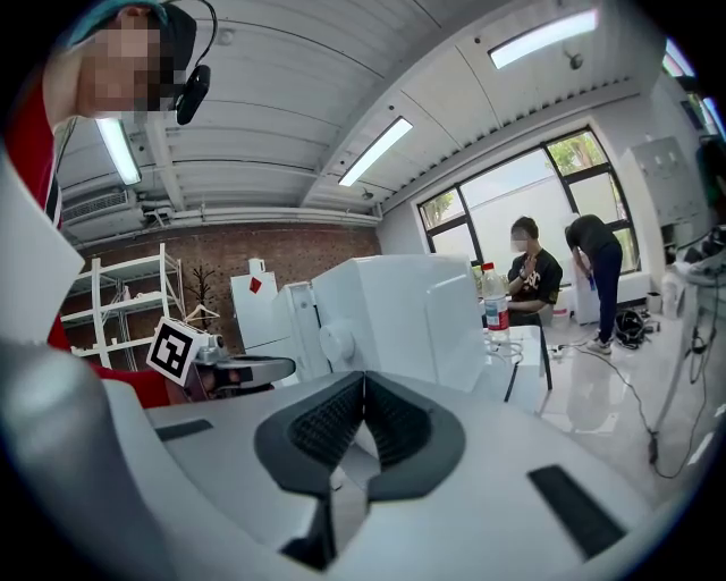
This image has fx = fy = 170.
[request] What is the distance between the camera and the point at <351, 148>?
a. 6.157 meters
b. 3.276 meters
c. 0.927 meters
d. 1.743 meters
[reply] d
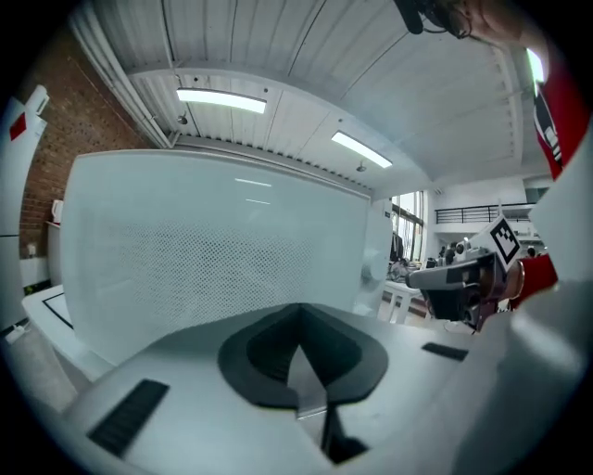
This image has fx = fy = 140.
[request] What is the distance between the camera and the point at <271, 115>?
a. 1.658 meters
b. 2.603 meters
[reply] a
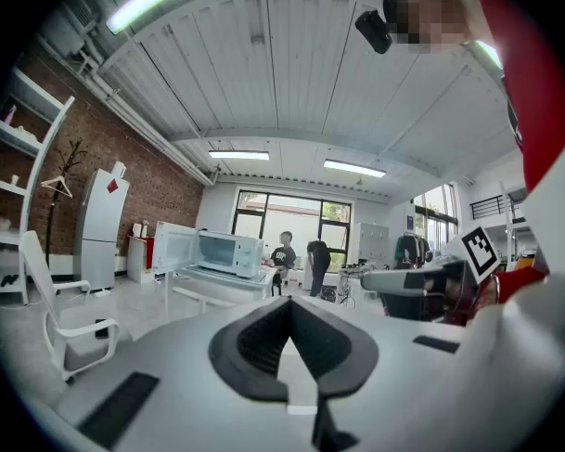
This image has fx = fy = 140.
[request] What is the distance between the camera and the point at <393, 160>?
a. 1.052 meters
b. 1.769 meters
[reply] b
